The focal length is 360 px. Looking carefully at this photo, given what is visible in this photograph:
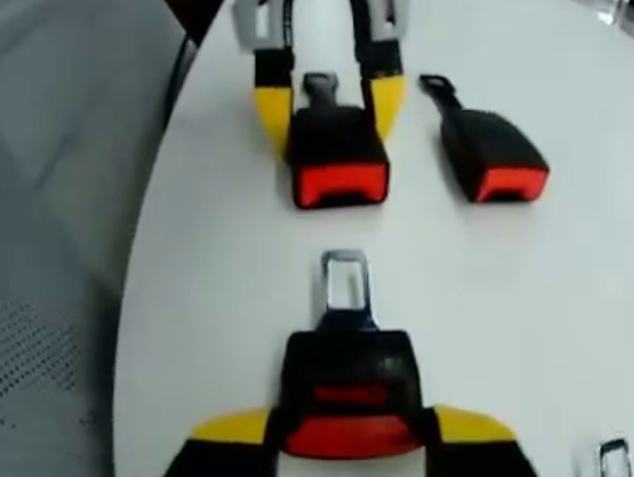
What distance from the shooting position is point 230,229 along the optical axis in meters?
0.19

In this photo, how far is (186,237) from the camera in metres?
0.18

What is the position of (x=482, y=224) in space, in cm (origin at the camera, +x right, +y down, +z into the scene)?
(9.2, -0.9, 18.4)

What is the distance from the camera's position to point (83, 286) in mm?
165

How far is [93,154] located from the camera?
0.639 ft

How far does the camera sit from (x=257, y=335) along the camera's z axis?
149 millimetres

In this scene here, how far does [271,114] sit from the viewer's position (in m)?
0.19

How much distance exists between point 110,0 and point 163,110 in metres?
0.12

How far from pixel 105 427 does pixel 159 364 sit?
2.00 inches

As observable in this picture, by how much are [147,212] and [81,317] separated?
7.3cm

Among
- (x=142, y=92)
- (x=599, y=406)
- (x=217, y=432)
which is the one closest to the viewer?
(x=217, y=432)

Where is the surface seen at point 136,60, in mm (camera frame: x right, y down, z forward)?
(-157, -154, 251)

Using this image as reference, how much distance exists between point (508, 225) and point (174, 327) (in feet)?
0.60

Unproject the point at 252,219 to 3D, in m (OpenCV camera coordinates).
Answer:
(-0.034, -0.011, 0.190)

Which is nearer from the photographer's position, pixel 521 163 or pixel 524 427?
pixel 524 427

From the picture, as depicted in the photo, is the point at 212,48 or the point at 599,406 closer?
the point at 599,406

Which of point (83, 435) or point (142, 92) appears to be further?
point (142, 92)

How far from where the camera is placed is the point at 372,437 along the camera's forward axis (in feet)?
0.34

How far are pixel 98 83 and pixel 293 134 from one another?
15.0cm

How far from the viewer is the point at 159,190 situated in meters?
0.21

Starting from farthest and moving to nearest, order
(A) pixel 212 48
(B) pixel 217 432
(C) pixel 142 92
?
(A) pixel 212 48
(C) pixel 142 92
(B) pixel 217 432

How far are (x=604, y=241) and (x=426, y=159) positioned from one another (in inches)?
5.17

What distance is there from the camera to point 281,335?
5.87 inches
